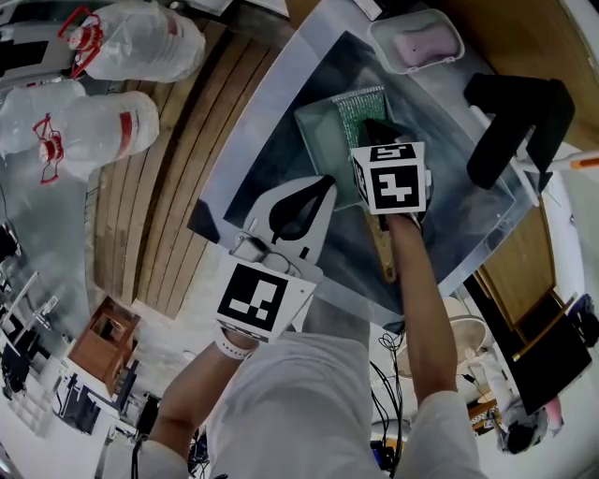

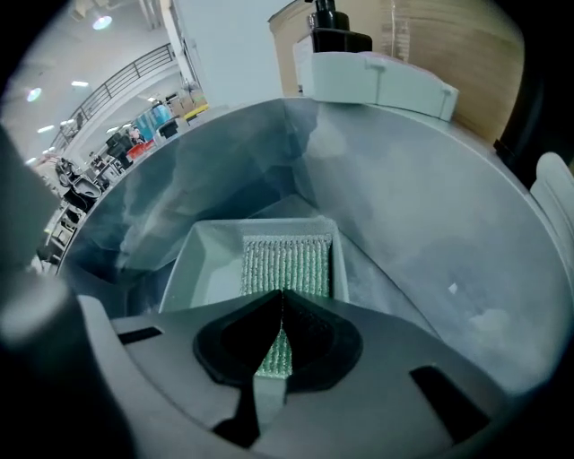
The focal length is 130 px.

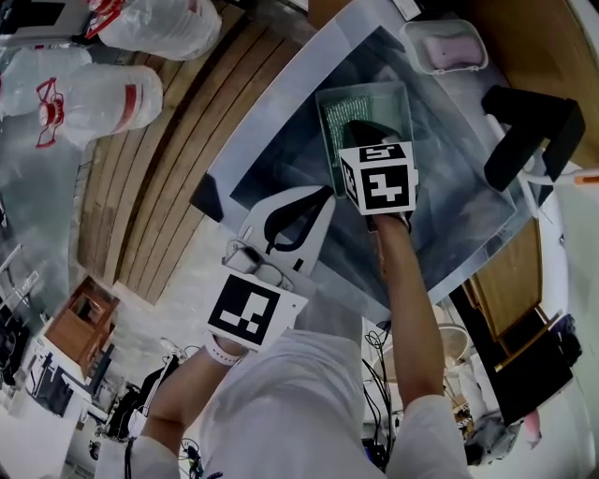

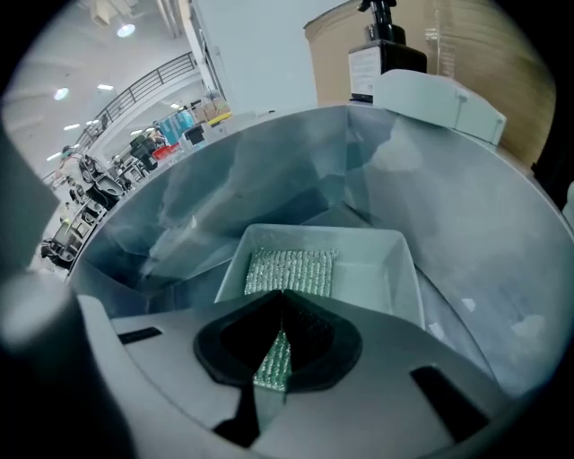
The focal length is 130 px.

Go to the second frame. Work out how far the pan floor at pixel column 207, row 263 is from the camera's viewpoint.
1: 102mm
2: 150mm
2
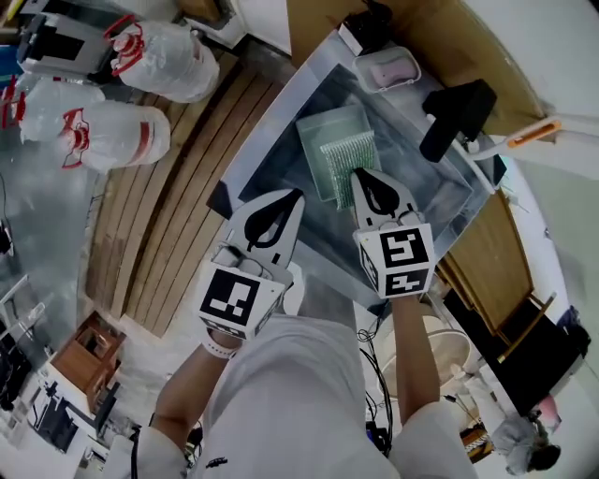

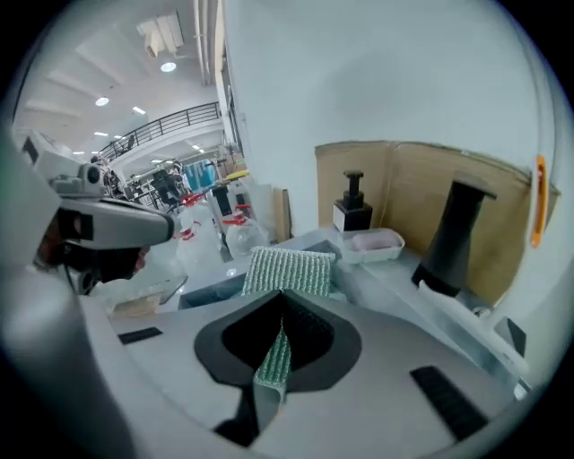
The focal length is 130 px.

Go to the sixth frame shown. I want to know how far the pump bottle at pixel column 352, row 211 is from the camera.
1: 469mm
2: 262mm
2
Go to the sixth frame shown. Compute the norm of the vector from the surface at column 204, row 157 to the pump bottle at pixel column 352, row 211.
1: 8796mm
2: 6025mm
2
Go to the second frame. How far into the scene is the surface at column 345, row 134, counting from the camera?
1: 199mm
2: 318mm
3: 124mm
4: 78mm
4
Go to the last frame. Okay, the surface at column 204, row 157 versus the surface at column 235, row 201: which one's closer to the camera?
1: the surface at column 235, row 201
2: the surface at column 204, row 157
1
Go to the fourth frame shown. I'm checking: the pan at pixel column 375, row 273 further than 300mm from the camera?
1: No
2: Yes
1
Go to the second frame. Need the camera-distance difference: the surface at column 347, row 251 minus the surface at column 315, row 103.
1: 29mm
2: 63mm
2
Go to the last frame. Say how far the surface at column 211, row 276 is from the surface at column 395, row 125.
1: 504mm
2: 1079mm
1
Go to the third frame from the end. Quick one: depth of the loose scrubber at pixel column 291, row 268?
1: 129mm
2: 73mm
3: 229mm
1
